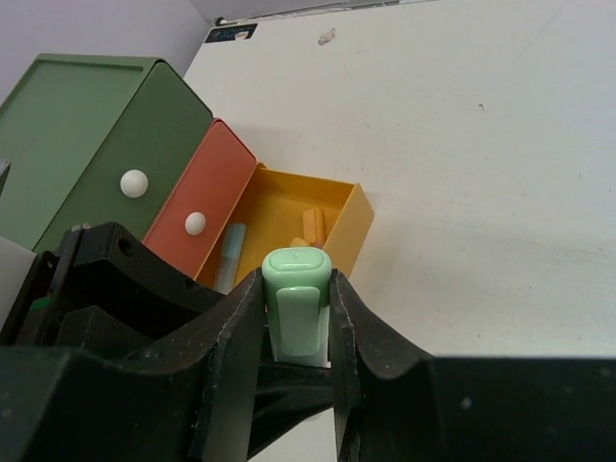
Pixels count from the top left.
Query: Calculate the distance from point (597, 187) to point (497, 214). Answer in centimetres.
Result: 8 cm
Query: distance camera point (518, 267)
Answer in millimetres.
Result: 339 mm
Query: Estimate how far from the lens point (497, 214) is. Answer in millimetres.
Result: 366 mm
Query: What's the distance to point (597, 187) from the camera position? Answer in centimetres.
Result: 34 cm
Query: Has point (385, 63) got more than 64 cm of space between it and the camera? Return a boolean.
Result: False
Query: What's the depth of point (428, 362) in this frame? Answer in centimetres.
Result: 3 cm
